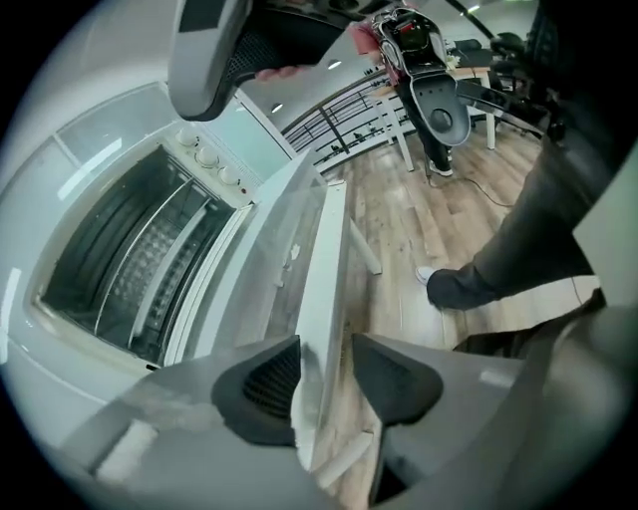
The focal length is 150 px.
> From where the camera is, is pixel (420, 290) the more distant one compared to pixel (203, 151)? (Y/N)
Y
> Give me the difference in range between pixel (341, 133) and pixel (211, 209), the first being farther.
1.856m
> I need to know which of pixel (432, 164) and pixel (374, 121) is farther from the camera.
Pixel (374, 121)
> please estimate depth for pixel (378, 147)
1.856m
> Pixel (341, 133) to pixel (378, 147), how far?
0.750m
